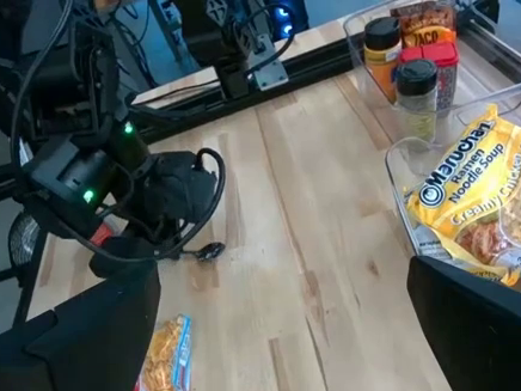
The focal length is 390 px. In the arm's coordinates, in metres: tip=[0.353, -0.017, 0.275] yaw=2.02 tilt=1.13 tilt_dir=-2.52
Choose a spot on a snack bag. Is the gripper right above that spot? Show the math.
Snack bag: at (513, 178)
Spot straight below the gripper: below the picture
Offset right in the picture ≈ 0.150 m
Offset up in the picture ≈ 0.183 m
Picture right, in the arm's axes = (cos(yaw), sin(yaw)) = (cos(2.02), sin(2.02)) = (-0.434, 0.901)
Picture up, in the arm's axes = (-sin(yaw), cos(yaw)) = (-0.901, -0.434)
Move = offset right × picture right + offset up × picture up = 0.150 × (-0.434, 0.901) + 0.183 × (-0.901, -0.434) = (-0.230, 0.056) m
Goal = tip + move = (0.353, -0.017) + (-0.230, 0.056) = (0.123, 0.039) m
Length of the move = √((-0.230)² + 0.056²) = 0.237 m
Lined up (within 0.02 m)? 0.237 ≥ 0.02, so no
